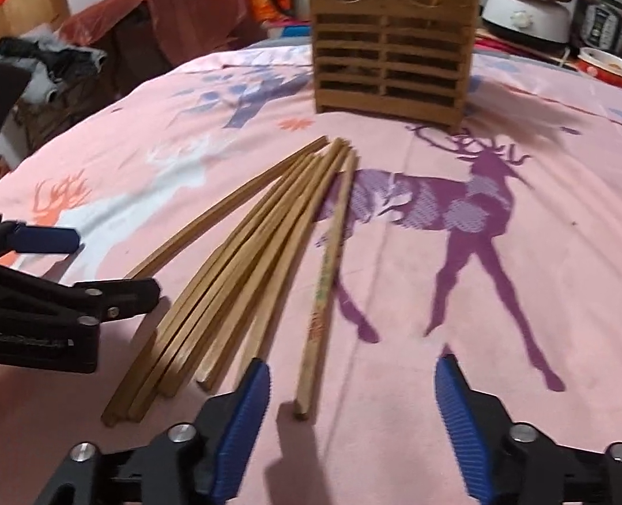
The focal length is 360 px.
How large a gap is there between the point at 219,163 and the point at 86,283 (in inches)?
6.30

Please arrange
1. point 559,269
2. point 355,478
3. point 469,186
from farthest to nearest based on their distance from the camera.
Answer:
point 469,186 > point 559,269 > point 355,478

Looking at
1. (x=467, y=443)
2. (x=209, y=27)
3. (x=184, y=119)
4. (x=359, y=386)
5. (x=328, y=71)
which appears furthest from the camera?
(x=209, y=27)

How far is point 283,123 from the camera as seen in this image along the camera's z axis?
0.31 m

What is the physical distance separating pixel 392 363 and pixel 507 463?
0.258 feet

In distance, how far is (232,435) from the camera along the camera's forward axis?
7.5 cm

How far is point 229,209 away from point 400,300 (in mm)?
126

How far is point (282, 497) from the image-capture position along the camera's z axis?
0.10 meters

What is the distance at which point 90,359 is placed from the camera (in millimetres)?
108

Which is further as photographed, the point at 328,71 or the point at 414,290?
the point at 328,71

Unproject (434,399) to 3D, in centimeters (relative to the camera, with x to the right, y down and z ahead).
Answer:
(4.6, 5.6, 12.1)

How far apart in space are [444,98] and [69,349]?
0.32 meters

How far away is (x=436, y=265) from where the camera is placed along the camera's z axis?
17.1cm

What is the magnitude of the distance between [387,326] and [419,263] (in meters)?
0.04

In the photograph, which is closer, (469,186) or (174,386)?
(174,386)

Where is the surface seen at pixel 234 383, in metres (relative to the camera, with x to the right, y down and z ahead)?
(-0.032, 0.053, 0.136)

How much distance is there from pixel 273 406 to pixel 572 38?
3.183 feet

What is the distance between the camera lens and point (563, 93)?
14.25 inches

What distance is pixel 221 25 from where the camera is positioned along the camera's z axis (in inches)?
66.68

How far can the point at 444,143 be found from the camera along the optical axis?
0.27m

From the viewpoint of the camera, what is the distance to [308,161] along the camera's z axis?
25.2 cm

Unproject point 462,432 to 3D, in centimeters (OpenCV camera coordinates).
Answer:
(3.8, 4.6, 7.6)

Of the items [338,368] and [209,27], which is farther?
[209,27]
